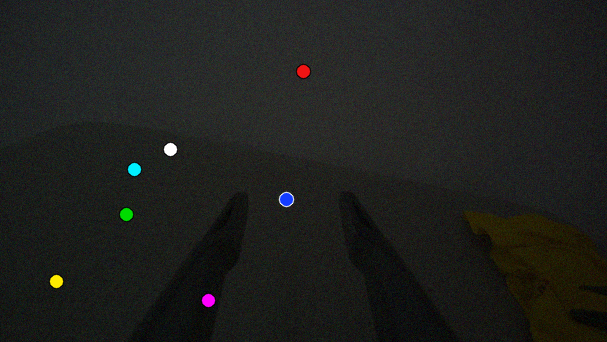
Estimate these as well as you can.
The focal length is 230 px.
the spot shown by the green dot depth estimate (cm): 22.9
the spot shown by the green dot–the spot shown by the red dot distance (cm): 40.1
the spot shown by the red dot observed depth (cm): 49.2
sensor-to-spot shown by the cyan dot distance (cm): 29.8
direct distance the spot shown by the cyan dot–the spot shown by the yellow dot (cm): 15.9
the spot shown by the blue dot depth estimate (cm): 30.0
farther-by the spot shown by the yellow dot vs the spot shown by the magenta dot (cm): 9.9
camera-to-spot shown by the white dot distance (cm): 37.0
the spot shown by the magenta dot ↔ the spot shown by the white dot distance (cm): 36.0
